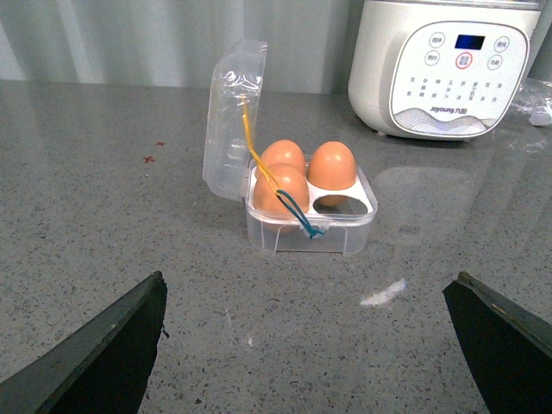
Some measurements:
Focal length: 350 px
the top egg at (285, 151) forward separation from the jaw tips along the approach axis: 0.195 m.
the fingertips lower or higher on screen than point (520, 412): Higher.
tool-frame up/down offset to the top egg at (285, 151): Down: 0.030 m.
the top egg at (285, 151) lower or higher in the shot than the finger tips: Higher.
